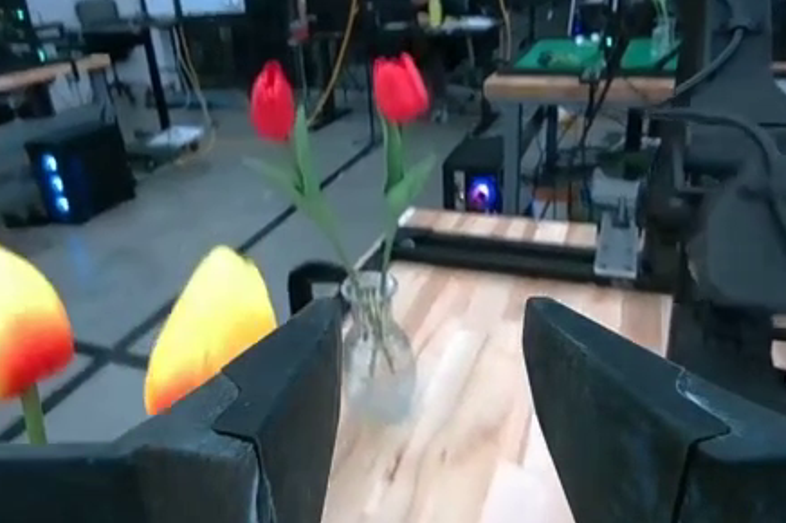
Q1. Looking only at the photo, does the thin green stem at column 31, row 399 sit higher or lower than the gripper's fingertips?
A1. In the photo, the thin green stem at column 31, row 399 appears lower than the gripper's fingertips.

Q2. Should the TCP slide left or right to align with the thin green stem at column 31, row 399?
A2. I'd say left.

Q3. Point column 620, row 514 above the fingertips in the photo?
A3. No.

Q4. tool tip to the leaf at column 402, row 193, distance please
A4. About 0.336 meters from the leaf at column 402, row 193.

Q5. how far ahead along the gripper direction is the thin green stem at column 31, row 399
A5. 0.035 meters from the fingertips.

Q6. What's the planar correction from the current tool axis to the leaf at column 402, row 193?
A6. You'd move 0.007 meters right and 0.073 meters down.

